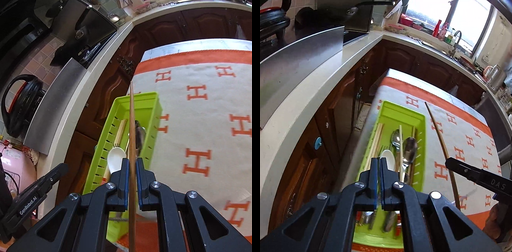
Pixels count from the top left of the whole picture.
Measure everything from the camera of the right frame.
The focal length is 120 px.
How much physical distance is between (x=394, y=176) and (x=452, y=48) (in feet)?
5.05

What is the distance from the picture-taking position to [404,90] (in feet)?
1.41

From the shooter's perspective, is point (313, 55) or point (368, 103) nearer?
point (313, 55)

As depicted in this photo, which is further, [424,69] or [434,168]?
[424,69]

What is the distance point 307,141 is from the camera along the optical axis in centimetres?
23.1

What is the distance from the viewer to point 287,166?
0.511 ft

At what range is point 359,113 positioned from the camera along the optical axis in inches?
38.60

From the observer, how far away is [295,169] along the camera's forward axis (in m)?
0.20

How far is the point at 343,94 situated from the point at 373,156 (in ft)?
0.95

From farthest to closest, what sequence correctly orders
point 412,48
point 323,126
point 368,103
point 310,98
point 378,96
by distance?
1. point 368,103
2. point 412,48
3. point 378,96
4. point 323,126
5. point 310,98

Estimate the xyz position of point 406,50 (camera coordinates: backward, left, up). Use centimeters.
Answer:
(-78.3, -17.1, 58.4)

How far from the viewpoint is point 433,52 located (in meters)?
0.75

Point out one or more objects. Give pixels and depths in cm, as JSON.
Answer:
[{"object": "green tray", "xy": [422, 124], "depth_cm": 29.3}]

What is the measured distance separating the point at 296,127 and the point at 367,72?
660 millimetres

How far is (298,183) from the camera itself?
21.1 cm

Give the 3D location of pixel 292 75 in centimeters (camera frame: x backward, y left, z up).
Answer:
(-15.2, 16.7, 9.6)

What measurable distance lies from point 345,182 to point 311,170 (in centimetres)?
16.5

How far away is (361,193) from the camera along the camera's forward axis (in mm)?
71
